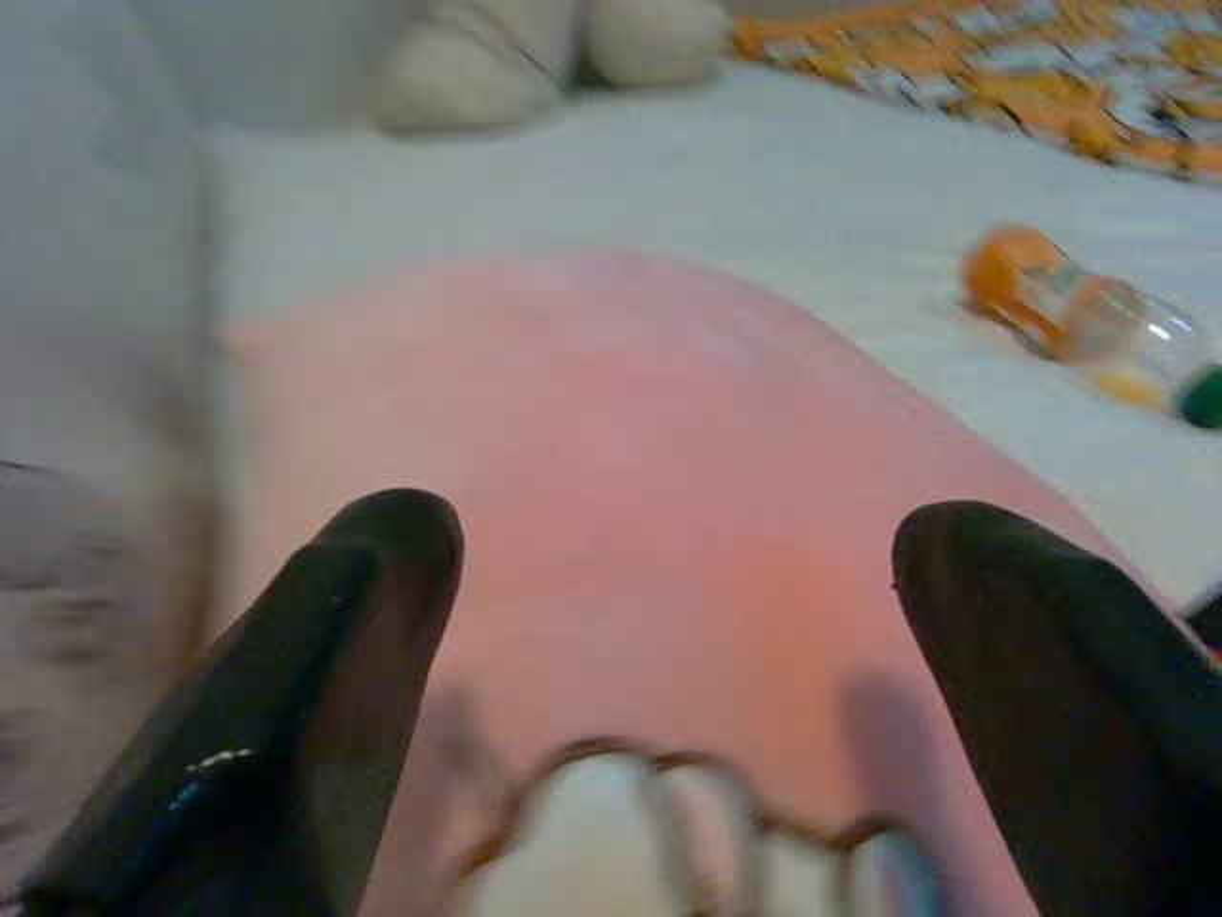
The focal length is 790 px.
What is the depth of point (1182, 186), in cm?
73.3
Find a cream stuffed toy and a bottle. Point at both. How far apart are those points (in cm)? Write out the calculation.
Cream stuffed toy: at (485, 62), depth: about 95.8 cm
Bottle: at (1142, 348), depth: about 48.1 cm
Gap in the image plane: about 64.5 cm
Depth gap = 95.8 - 48.1 = 47.7 cm
Straight-line distance = sqrt(gap in the image plane^2 + depth gap^2) = sqrt(64.5^2 + 47.7^2) = 80.2 cm
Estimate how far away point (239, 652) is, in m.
0.065
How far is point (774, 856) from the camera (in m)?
0.126
